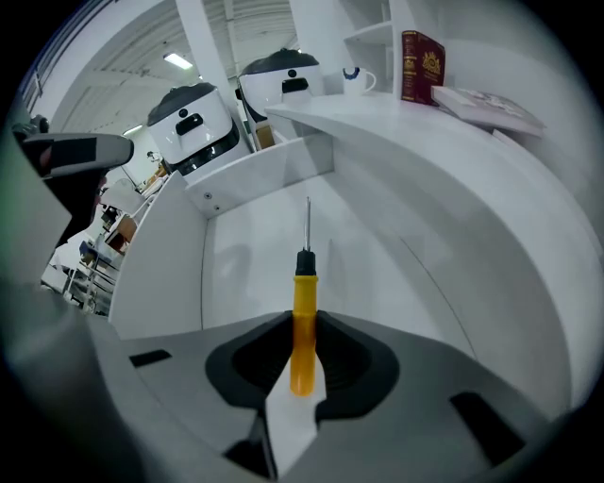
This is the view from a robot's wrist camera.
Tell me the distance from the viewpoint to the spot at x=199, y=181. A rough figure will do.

roughly 0.21 m

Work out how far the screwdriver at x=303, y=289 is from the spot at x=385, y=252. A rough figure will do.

roughly 0.12 m

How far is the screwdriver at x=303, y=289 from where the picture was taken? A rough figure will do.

roughly 0.11 m

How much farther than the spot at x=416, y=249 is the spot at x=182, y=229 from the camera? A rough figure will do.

roughly 0.04 m

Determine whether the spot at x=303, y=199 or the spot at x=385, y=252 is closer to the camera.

the spot at x=385, y=252

